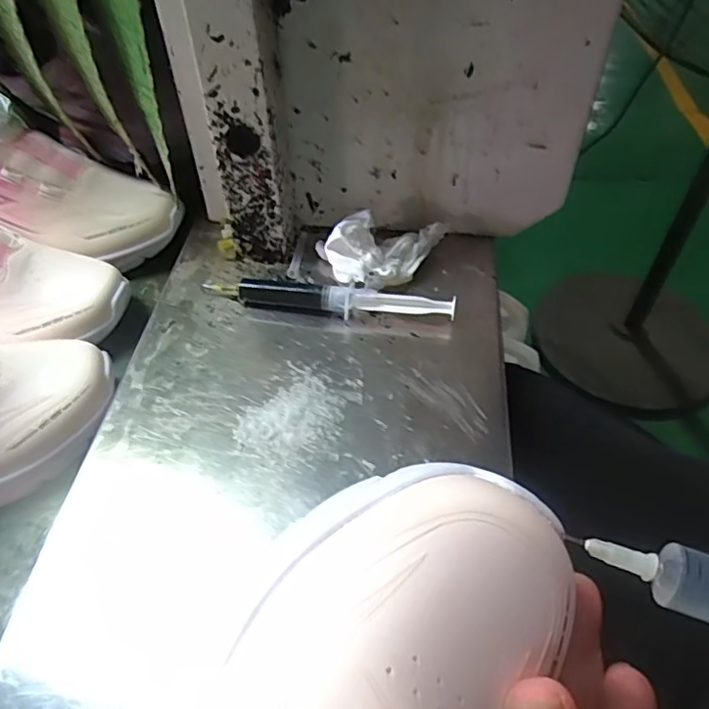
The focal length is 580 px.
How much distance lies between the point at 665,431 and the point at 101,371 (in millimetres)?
1084

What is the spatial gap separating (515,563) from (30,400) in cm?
29.0

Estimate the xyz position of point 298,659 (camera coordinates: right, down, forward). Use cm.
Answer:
(-1.3, 7.3, 14.0)

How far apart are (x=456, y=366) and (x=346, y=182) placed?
0.159 meters

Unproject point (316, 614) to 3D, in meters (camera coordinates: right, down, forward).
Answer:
(-0.010, 0.066, 0.148)

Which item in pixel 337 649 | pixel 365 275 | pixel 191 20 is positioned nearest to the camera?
pixel 337 649

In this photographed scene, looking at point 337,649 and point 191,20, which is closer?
point 337,649

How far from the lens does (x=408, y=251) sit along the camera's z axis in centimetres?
40.9

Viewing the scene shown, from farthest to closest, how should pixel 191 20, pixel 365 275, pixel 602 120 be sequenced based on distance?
pixel 602 120 → pixel 365 275 → pixel 191 20

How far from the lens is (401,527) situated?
155 mm

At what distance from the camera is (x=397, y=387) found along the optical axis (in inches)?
13.88

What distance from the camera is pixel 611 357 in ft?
3.893

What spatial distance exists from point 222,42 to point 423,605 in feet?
0.985

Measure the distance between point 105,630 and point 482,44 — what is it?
36.7 cm

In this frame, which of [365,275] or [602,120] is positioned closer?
[365,275]

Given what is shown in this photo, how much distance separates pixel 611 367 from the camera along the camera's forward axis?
117.8 cm

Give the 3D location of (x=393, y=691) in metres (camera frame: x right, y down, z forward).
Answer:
(0.009, 0.078, 0.134)

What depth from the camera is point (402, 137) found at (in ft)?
1.275

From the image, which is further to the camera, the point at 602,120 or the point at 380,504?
the point at 602,120

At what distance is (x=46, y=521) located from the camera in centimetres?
33.4

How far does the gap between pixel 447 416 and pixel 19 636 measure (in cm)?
23.8

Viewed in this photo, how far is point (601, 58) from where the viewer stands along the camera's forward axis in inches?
13.36

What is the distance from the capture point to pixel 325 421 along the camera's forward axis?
33.8cm
